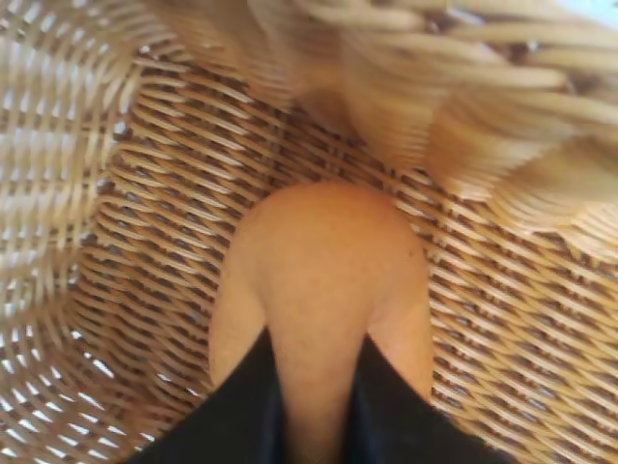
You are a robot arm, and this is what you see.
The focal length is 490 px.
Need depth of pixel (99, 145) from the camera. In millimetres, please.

171 mm

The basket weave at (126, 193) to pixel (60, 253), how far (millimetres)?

33 mm

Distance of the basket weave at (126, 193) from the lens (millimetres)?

179 mm

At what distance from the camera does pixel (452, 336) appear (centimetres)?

16.7 cm

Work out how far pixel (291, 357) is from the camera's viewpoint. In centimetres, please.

8.6 cm

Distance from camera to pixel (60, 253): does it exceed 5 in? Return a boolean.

True

